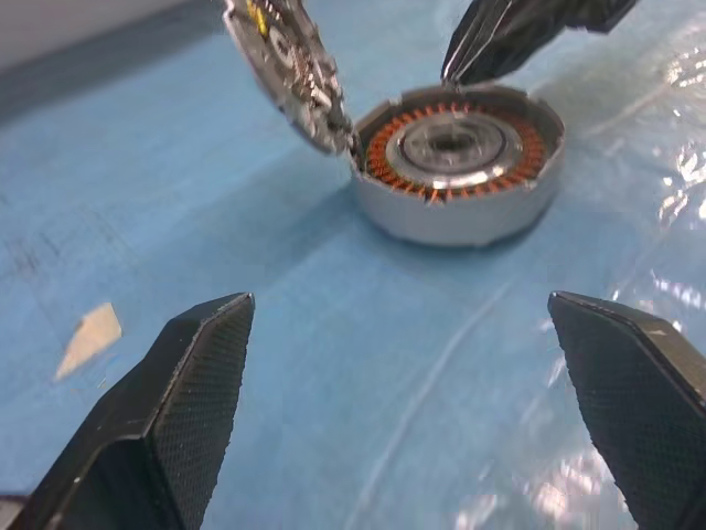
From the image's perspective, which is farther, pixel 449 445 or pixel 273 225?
pixel 273 225

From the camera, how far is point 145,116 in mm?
328

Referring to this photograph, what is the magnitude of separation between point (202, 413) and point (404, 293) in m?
0.11

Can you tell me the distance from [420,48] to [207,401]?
1.136ft

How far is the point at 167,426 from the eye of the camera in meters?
0.06

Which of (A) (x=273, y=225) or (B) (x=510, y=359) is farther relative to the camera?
(A) (x=273, y=225)

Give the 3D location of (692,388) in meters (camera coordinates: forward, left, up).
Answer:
(0.060, -0.047, -0.017)

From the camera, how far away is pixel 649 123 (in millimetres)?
226

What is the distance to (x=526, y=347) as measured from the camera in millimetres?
146

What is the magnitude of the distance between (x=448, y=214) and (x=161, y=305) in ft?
0.41

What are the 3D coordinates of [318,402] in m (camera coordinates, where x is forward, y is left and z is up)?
(0.143, 0.011, -0.044)

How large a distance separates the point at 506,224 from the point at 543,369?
0.06 m

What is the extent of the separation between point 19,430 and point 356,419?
12.0 centimetres

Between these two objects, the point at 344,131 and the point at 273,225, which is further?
the point at 273,225

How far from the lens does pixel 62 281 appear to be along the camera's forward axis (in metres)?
0.21

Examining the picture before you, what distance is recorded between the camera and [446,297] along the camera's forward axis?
165mm

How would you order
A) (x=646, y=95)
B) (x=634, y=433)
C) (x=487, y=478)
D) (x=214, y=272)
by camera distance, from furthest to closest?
(x=646, y=95), (x=214, y=272), (x=487, y=478), (x=634, y=433)

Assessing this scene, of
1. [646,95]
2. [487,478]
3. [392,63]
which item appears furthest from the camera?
[392,63]

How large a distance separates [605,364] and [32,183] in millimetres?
332

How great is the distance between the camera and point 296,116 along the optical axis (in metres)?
0.14

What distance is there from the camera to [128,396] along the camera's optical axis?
6.3 cm

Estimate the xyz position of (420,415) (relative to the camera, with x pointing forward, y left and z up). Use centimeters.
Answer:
(13.5, -2.2, -4.6)

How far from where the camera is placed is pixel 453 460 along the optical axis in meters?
0.12
